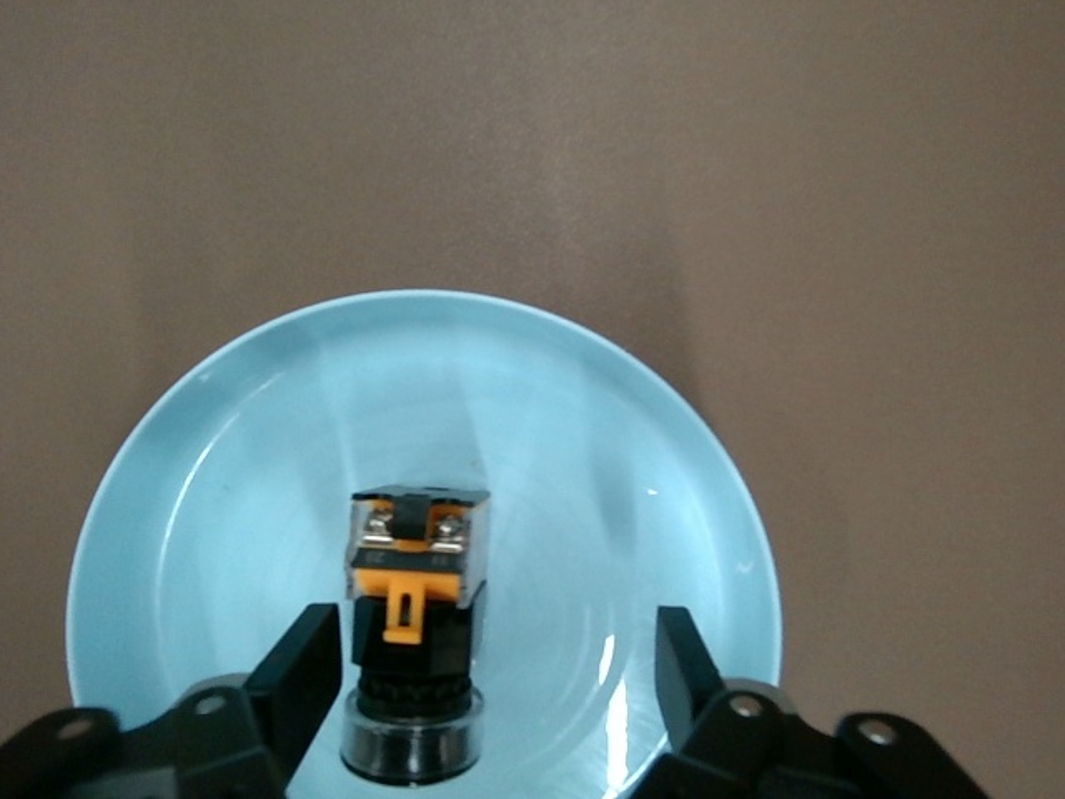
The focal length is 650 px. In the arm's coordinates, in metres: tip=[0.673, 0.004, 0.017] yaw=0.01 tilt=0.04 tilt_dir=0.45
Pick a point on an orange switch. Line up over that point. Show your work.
Orange switch: at (415, 623)
Where the gripper would land: (499, 620)
Error right in the picture: about -0.019 m
Error up in the picture: about 0.012 m
Picture right, in the arm's axes = (cos(yaw), sin(yaw)) = (cos(0.01), sin(0.01)) = (1.000, 0.010)
Picture up, in the arm's axes = (-sin(yaw), cos(yaw)) = (-0.010, 1.000)
Move = error right * picture right + error up * picture up = -0.019 * (1.000, 0.010) + 0.012 * (-0.010, 1.000) = (-0.019, 0.012) m
New position = tip + move = (0.673, 0.004) + (-0.019, 0.012) = (0.654, 0.016) m
Length of the move = sqrt((-0.019)^2 + 0.012^2) = 0.022 m
Lined up already (within 0.02 m)? 0.022 >= 0.02, so no
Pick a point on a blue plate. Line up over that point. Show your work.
Blue plate: at (233, 450)
Where the gripper would land: (499, 620)
Error right in the picture: about -0.071 m
Error up in the picture: about 0.051 m
Picture right, in the arm's axes = (cos(yaw), sin(yaw)) = (cos(0.01), sin(0.01)) = (1.000, 0.010)
Picture up, in the arm's axes = (-sin(yaw), cos(yaw)) = (-0.010, 1.000)
Move = error right * picture right + error up * picture up = -0.071 * (1.000, 0.010) + 0.051 * (-0.010, 1.000) = (-0.072, 0.050) m
New position = tip + move = (0.673, 0.004) + (-0.072, 0.050) = (0.601, 0.054) m
Length of the move = sqrt((-0.072)^2 + 0.050^2) = 0.088 m
Lined up already (within 0.02 m)? 0.088 >= 0.02, so no
